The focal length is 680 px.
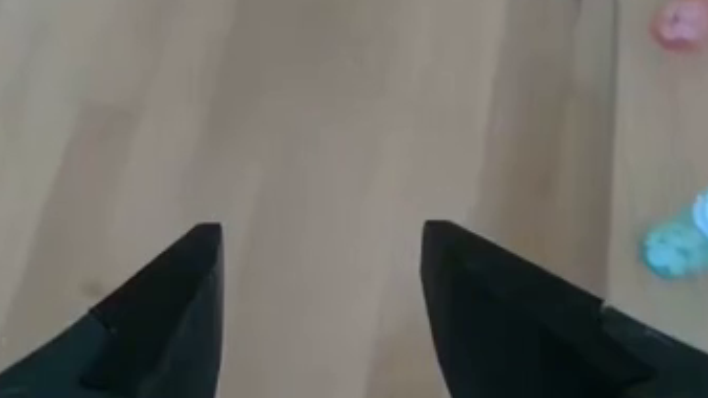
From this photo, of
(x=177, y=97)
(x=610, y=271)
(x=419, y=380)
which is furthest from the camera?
(x=177, y=97)

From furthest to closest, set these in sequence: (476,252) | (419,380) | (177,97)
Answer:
(177,97) → (419,380) → (476,252)

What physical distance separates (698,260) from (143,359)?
0.870 feet

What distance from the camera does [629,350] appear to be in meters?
0.068

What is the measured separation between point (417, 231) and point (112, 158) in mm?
214

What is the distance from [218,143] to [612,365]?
412 mm

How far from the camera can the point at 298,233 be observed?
1.448ft

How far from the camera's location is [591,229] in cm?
44.4

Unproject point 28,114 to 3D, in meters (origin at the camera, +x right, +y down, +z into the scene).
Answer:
(-0.238, -0.061, 0.462)

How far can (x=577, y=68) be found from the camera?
0.476m

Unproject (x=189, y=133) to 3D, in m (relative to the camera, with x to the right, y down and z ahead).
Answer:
(-0.116, -0.046, 0.459)

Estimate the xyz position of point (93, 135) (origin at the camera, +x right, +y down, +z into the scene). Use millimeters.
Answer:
(-186, -45, 458)

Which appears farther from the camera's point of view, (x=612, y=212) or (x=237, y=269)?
(x=237, y=269)

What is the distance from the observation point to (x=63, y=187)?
1.467ft

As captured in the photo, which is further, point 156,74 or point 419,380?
point 156,74

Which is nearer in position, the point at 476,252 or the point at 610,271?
the point at 476,252

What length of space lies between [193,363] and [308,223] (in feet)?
1.199

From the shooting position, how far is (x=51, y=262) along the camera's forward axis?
43.3cm

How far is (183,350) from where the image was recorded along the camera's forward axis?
0.071m

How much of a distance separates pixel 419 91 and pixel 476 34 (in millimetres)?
60

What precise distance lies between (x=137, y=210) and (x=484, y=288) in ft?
1.283

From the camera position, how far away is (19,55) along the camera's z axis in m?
0.474

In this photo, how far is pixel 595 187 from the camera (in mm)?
452
